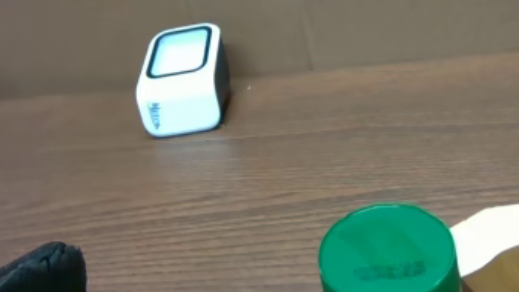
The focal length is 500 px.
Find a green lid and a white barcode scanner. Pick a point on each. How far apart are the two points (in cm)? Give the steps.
Green lid: at (392, 283), depth ~ 21.5 cm
White barcode scanner: at (183, 82), depth ~ 54.0 cm
Difference in the image plane ~ 20.3 cm
Depth difference = 54.0 - 21.5 = 32.5 cm
Straight-line distance = sqrt(difference in the image plane**2 + depth difference**2) = sqrt(20.3**2 + 32.5**2) = 38.3 cm
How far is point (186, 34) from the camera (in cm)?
60.2
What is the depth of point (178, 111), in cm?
54.4
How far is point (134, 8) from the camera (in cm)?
67.2
